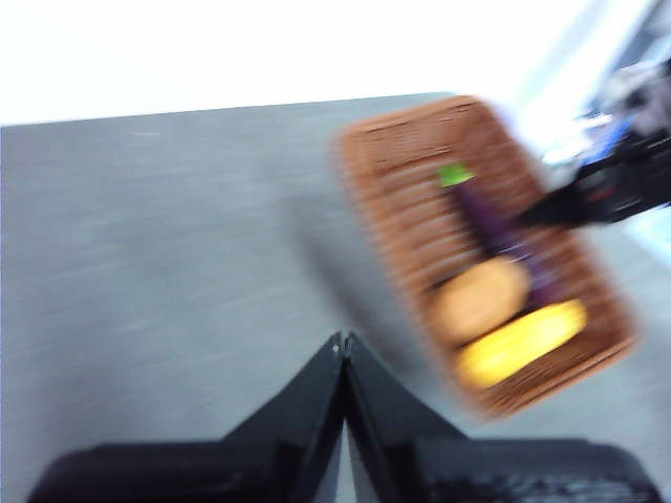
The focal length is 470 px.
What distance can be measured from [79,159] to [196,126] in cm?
18.3

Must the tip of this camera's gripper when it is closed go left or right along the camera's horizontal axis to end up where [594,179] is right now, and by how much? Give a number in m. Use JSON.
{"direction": "right", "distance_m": 0.205}

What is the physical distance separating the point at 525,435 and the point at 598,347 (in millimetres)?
153

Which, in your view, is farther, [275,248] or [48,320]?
[275,248]

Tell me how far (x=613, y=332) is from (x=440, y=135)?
0.268 meters

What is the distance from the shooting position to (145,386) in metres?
0.454

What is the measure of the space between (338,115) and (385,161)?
0.399 meters

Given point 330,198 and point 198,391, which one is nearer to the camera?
point 198,391

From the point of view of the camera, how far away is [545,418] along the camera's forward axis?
552mm

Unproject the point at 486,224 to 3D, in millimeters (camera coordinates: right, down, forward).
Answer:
(148, -29, 491)

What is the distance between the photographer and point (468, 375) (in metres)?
0.404

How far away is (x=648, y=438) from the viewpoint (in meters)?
0.570

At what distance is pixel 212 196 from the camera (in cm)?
65.4

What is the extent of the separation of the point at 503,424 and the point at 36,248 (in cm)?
55.0

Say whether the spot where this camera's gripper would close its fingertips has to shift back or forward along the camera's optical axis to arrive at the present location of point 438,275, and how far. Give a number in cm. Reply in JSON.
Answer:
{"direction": "forward", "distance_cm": 34.1}

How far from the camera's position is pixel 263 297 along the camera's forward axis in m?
0.562

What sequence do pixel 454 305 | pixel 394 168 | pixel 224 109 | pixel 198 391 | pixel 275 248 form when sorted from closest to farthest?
pixel 454 305 → pixel 198 391 → pixel 394 168 → pixel 275 248 → pixel 224 109

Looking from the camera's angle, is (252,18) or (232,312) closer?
(232,312)

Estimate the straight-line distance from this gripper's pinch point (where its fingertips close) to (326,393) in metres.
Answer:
0.037

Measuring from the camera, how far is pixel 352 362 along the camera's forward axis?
0.109 m

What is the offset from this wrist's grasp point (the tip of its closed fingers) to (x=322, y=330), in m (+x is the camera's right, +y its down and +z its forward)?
(-0.025, 0.064, 0.417)

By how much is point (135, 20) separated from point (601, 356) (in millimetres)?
659

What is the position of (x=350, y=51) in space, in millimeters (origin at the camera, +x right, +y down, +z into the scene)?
(12, -358, 850)

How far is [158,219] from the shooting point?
23.63 inches

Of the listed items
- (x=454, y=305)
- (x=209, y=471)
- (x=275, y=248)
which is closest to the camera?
(x=209, y=471)

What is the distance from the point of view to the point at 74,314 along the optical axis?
0.485m

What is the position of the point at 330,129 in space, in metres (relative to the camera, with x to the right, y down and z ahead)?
(-0.023, -0.221, 0.852)
